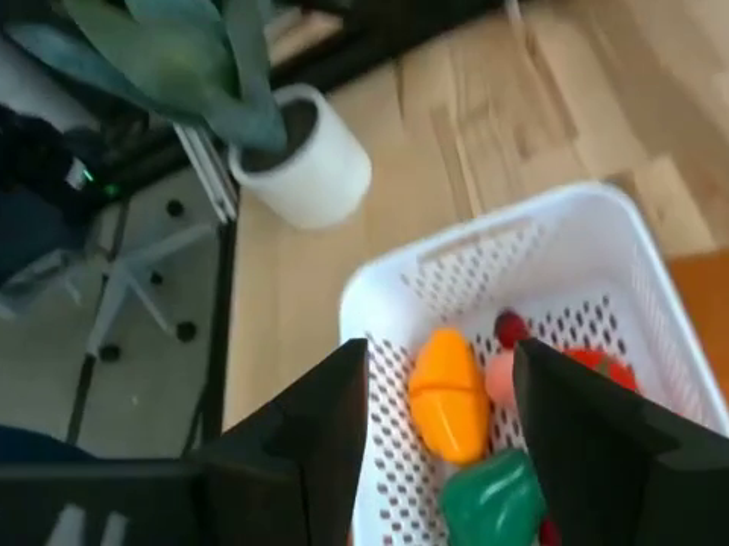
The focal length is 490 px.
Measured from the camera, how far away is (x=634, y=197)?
303 millimetres

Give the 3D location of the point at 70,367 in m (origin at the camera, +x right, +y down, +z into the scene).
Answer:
(-1.174, 0.381, 2.053)

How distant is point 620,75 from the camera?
0.349 m

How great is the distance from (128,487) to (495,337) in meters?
0.278

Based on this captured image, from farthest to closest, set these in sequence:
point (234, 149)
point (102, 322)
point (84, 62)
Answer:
point (102, 322) > point (234, 149) > point (84, 62)

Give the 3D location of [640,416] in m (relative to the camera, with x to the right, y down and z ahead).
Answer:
(0.038, 0.020, 0.065)

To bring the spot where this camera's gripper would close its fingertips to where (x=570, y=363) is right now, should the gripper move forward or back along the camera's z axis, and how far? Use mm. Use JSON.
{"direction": "back", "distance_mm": 21}

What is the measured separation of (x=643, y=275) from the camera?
0.211 m

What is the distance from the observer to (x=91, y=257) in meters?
1.591

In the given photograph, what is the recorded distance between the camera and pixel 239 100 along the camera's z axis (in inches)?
13.26

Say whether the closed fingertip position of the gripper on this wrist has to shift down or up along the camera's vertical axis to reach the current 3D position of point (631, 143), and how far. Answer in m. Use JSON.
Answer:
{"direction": "up", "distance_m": 0.107}

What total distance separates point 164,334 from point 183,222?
0.485m

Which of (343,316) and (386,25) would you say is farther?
(386,25)

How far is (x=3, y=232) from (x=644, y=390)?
1.687 meters

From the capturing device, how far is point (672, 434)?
0.198 feet

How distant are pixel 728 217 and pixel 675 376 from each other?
12.3 centimetres

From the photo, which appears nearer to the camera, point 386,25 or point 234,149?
point 234,149

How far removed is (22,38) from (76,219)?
37.3cm

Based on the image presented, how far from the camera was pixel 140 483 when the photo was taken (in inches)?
1.41

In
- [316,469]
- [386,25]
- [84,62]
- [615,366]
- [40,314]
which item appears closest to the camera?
[316,469]

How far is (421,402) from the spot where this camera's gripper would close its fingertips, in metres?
0.163

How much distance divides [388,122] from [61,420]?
6.584 ft

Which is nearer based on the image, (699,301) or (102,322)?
(699,301)

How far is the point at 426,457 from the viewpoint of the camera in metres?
0.273

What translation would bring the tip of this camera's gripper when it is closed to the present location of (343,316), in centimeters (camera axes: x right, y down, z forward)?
(-2.9, 0.4, 15.1)

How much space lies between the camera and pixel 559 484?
0.263ft

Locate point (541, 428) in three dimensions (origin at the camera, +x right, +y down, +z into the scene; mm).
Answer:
(32, 28, 86)
